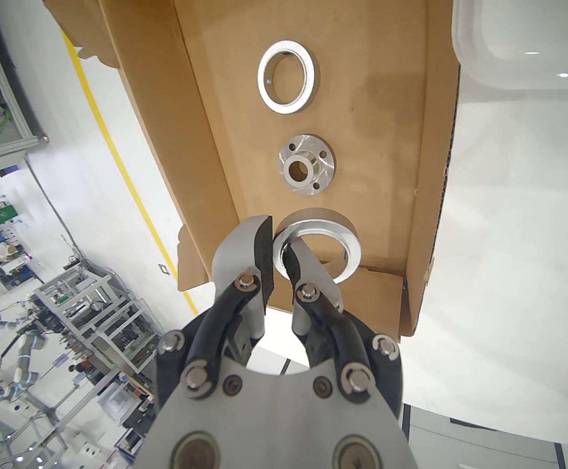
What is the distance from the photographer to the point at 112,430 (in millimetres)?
3905

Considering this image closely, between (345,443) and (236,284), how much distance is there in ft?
0.19

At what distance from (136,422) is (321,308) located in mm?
4345

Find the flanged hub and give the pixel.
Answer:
(306, 171)

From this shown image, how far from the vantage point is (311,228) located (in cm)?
11.4

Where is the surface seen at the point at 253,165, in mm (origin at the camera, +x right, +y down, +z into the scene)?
(-26, -80, 234)

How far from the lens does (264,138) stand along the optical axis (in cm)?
21.1

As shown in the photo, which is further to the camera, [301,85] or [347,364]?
[301,85]

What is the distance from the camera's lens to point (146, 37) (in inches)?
6.84

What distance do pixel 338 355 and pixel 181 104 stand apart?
25.4cm

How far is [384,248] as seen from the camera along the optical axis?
0.21 metres

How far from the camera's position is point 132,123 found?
1.29 meters

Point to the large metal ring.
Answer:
[330, 230]

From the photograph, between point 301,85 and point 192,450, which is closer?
point 192,450

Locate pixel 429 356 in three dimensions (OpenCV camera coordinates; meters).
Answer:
(0.191, 0.149, 0.255)

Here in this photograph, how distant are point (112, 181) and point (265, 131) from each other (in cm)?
210.4

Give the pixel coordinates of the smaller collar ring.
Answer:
(287, 78)

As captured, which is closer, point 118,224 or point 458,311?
point 458,311

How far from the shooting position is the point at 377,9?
4.89 inches

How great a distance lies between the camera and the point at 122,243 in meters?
2.33
